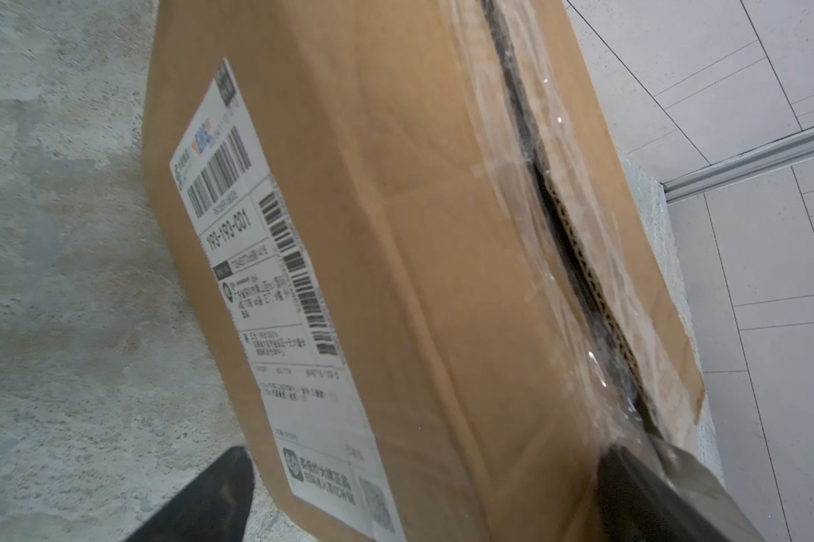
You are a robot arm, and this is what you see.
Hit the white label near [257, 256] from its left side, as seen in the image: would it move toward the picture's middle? Yes
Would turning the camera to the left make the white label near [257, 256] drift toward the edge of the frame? No
